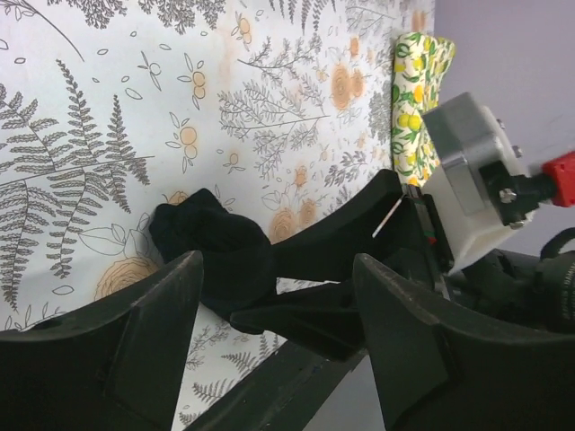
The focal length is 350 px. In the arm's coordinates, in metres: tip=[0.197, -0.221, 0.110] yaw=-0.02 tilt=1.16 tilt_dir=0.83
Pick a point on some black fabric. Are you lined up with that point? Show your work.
Black fabric: pixel (234, 246)
Going straight down, the gripper lands at: (143, 238)
Gap right in the picture ≈ 0.022 m
Gap up in the picture ≈ -0.003 m
Picture right, in the arm's axes = (cos(yaw), sin(yaw)) = (cos(-0.02), sin(-0.02)) = (1.000, -0.020)
Picture up, in the arm's axes = (-sin(yaw), cos(yaw)) = (0.020, 1.000)
Move = gap right × picture right + gap up × picture up = 0.022 × (1.000, -0.020) + (-0.003) × (0.020, 1.000) = (0.022, -0.003) m
New position = tip + move = (0.197, -0.221) + (0.022, -0.003) = (0.219, -0.224) m
Length of the move = √(0.022² + (-0.003)²) = 0.022 m
Lined up (within 0.02 m)? 0.022 ≥ 0.02, so no
